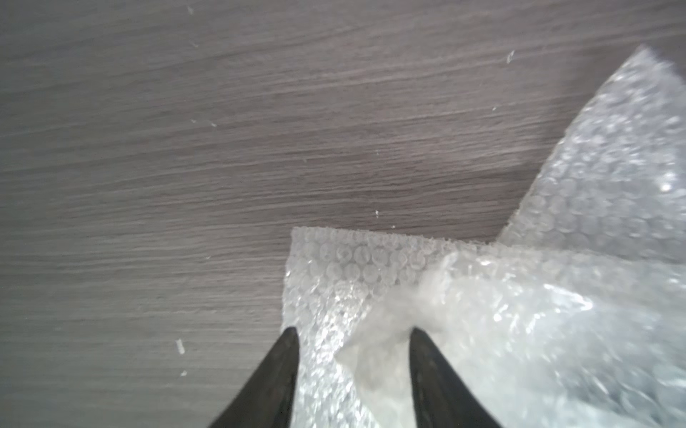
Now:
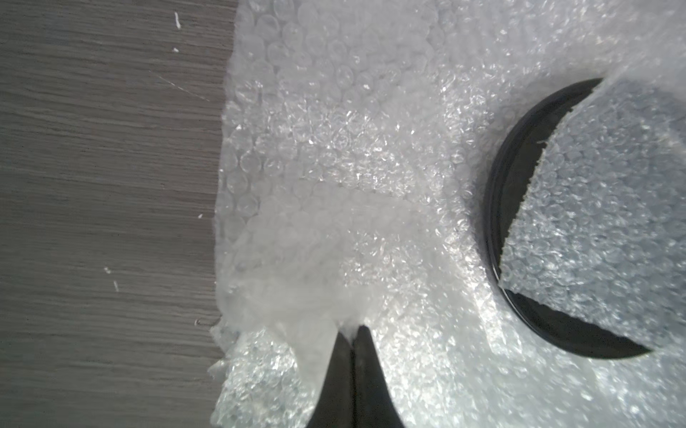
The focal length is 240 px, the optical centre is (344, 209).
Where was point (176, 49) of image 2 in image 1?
[185, 375]
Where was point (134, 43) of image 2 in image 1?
[150, 372]
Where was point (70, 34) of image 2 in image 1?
[101, 369]
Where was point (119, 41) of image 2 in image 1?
[139, 371]
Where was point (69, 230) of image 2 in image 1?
out of view
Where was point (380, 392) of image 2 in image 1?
on the gripper
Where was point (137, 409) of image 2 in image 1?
out of view
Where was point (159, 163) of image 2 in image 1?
out of view
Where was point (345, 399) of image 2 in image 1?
on the gripper
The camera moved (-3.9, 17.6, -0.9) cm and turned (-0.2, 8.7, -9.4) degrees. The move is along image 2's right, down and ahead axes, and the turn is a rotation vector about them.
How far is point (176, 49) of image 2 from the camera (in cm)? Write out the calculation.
Match in image 1: (185, 375)
Lens distortion: small, but non-square pixels can throw off triangulation
Depth by eye ~ 14.9 cm
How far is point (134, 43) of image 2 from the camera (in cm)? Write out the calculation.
Match in image 1: (150, 372)
Lens distortion: small, but non-square pixels can throw off triangulation
Depth by eye ~ 14.9 cm
